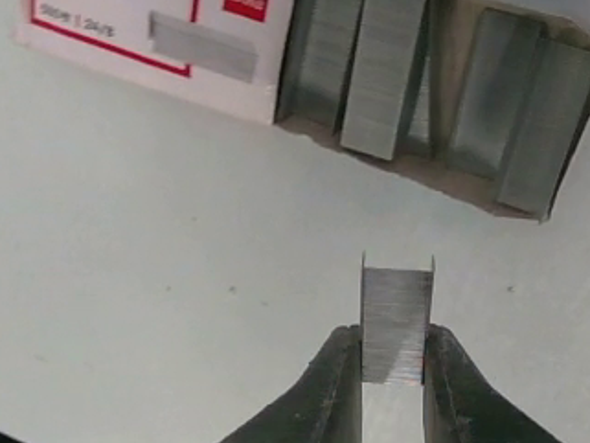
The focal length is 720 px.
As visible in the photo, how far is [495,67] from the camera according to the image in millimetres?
142

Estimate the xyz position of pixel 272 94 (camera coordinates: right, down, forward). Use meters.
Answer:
(-0.004, -0.027, 0.157)

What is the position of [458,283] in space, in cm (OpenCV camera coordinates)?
(4.0, 1.5, 17.1)

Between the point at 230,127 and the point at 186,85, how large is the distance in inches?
0.69

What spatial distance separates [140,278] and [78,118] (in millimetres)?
46

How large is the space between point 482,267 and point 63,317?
0.128 m

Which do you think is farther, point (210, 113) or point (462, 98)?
point (210, 113)

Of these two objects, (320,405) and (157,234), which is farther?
(157,234)

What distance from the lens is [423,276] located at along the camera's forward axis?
0.434 feet

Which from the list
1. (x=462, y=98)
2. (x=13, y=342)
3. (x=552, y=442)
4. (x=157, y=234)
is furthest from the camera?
(x=13, y=342)

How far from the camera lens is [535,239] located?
15.9 centimetres

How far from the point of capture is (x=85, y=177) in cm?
20.0

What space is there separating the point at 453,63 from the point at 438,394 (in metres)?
0.073

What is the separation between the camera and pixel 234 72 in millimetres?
158

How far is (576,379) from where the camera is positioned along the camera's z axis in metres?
0.168

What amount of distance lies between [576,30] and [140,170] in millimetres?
112

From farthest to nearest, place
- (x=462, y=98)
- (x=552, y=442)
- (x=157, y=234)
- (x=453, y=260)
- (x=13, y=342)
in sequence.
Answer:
(x=13, y=342) → (x=157, y=234) → (x=453, y=260) → (x=462, y=98) → (x=552, y=442)

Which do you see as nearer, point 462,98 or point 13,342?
point 462,98

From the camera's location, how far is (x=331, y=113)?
157mm

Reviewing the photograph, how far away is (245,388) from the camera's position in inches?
8.24

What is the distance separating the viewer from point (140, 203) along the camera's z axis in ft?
0.644

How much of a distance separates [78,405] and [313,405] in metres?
0.160

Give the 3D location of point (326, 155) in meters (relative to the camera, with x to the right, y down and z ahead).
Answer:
(0.008, -0.015, 0.171)
